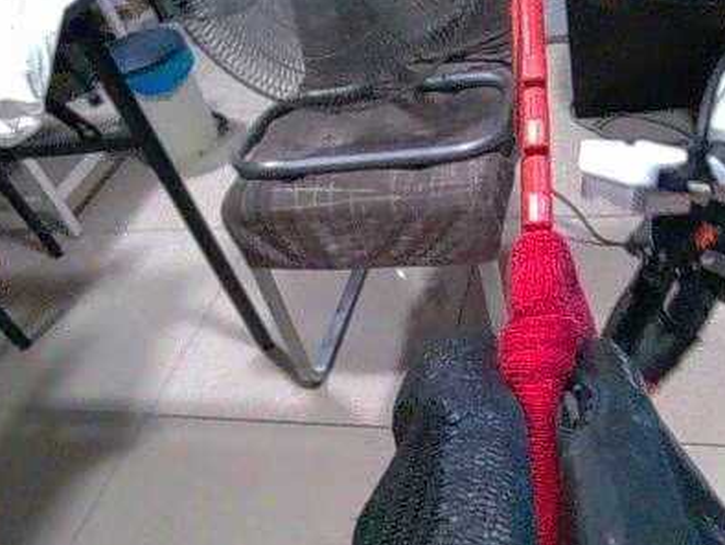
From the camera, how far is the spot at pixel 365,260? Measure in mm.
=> 1107 mm
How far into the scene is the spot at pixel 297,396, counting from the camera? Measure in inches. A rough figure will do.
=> 53 in
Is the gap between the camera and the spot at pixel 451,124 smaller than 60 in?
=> yes
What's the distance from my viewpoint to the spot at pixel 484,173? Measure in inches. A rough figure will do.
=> 40 in
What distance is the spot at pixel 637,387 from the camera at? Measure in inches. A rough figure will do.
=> 3 in
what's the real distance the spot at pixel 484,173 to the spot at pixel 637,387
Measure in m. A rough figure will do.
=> 0.97 m
